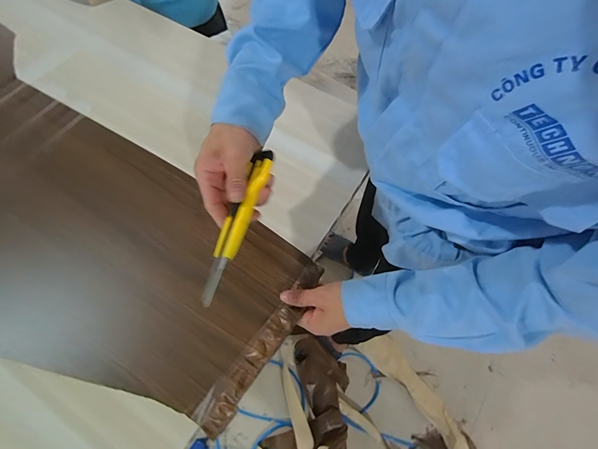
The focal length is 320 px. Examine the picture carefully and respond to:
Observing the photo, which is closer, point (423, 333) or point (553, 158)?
point (553, 158)

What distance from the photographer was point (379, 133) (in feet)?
1.22

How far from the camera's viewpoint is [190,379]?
39.7 centimetres

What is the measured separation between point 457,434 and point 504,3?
121.6 cm

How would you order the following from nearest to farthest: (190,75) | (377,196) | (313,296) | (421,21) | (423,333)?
1. (421,21)
2. (423,333)
3. (313,296)
4. (377,196)
5. (190,75)

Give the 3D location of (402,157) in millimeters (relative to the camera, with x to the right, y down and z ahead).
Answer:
(110, -71, 341)

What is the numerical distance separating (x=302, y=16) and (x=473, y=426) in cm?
127.0

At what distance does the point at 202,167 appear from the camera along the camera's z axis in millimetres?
369

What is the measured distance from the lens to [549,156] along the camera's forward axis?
18.5cm

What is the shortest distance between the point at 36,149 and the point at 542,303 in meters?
0.75

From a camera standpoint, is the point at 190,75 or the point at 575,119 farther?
the point at 190,75

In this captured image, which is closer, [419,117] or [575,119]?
[575,119]

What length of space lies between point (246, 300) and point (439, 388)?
983 mm

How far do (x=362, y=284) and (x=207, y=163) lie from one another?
9.25 inches

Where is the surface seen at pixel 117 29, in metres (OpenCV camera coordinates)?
(-0.384, -0.412, 0.683)

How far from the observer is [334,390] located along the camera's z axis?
3.432 ft

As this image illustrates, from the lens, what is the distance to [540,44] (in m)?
0.17

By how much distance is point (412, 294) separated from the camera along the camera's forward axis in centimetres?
35.6

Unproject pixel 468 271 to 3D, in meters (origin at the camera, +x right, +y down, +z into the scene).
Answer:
(0.185, 0.051, 0.348)

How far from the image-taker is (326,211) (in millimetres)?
513

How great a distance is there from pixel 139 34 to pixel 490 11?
71.8 cm

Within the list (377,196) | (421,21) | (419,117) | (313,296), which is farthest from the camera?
(377,196)

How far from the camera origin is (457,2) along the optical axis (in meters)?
0.19
